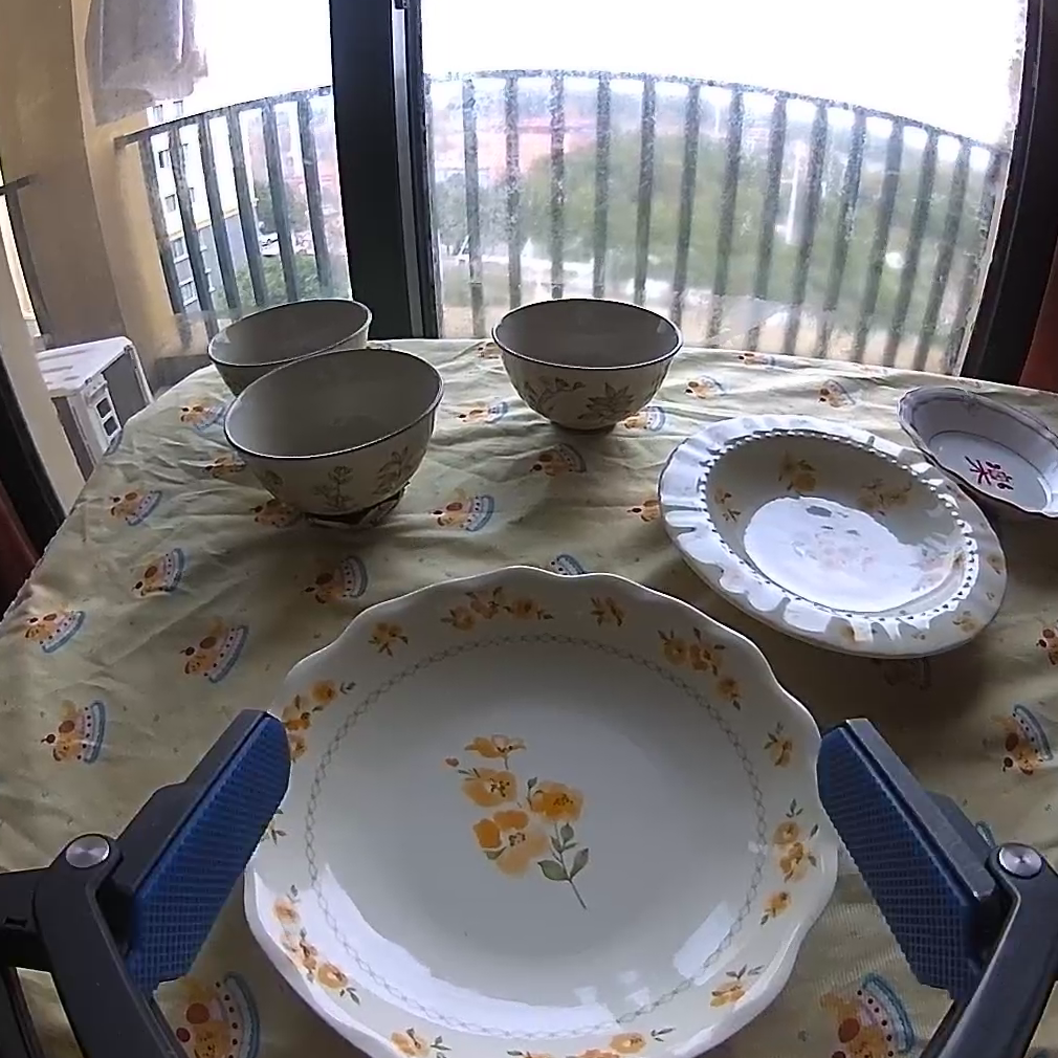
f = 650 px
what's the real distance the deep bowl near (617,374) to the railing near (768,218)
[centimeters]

Approx. 46.4 cm.

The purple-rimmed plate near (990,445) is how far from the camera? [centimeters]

Approx. 44.8 cm.

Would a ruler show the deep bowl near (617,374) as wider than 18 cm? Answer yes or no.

No.

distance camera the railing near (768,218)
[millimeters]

Approx. 677 mm.

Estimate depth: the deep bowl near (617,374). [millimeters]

Approx. 381 mm.

